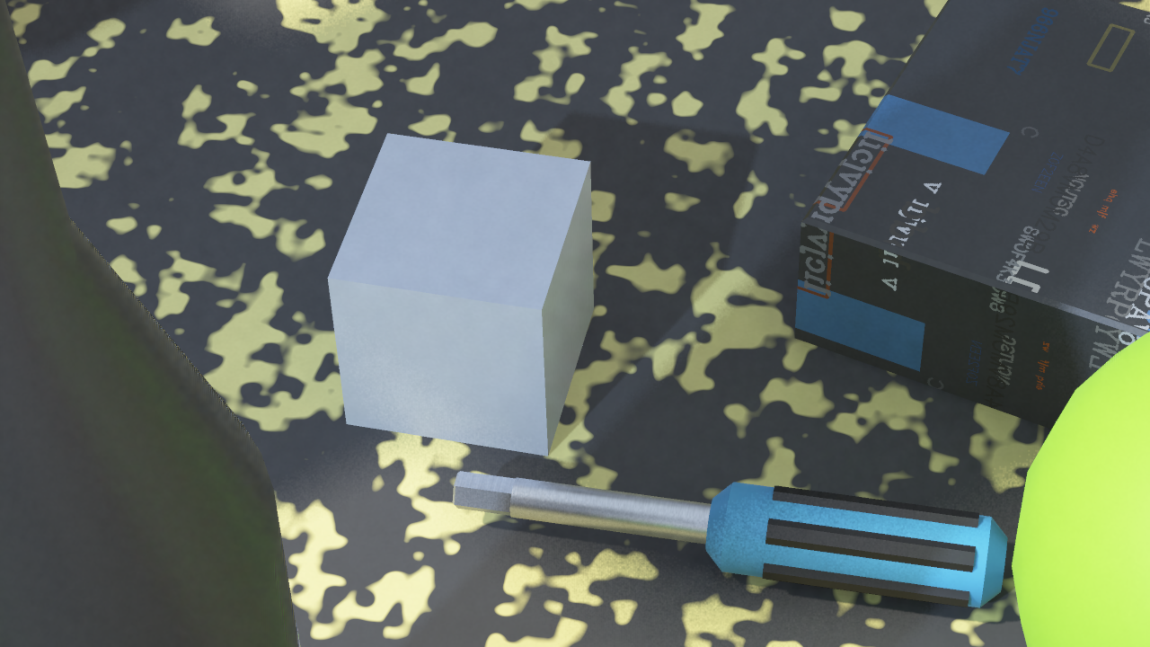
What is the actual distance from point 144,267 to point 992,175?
0.520 feet

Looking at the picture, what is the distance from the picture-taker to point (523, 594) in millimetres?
430

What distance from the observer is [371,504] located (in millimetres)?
444

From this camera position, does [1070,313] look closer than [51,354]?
No

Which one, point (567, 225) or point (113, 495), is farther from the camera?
point (567, 225)

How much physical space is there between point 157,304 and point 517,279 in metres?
0.084

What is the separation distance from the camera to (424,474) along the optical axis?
0.448 metres

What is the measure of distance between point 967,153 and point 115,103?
0.173 meters

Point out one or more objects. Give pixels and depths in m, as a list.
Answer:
- cube (464, 293): 0.427 m

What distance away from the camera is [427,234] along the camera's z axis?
0.437 m

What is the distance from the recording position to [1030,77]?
0.470m

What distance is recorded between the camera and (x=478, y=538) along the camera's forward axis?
438 mm

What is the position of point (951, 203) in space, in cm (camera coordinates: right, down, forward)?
(6.5, -2.1, 44.8)

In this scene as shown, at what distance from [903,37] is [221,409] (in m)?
0.293

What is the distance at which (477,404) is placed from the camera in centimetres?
44.5

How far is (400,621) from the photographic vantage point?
0.426 meters

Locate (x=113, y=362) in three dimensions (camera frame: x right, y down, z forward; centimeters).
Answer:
(-4.2, 0.4, 23.6)
